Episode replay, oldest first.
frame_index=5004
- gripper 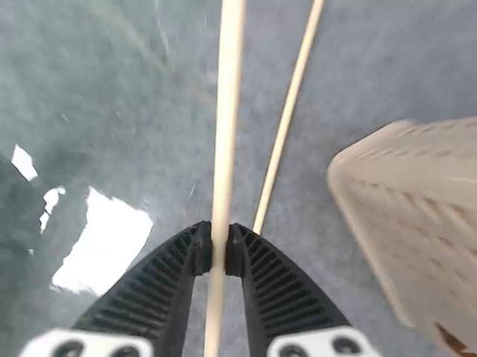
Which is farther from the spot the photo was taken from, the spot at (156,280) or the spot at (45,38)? The spot at (45,38)
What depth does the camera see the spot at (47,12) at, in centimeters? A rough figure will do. 21 centimeters
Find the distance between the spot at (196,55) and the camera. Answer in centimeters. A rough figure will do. 22 centimeters
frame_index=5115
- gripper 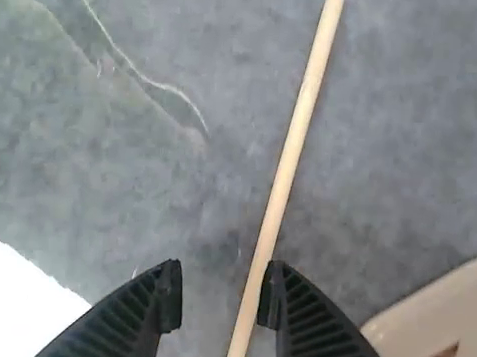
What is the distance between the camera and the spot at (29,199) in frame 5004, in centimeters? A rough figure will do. 22 centimeters
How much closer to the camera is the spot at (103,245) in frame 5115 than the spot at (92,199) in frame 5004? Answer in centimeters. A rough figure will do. 8 centimeters
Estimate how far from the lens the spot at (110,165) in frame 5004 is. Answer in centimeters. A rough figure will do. 23 centimeters
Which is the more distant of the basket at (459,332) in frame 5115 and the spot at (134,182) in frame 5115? The spot at (134,182) in frame 5115
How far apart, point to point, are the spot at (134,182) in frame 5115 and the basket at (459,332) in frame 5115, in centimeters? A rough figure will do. 11 centimeters
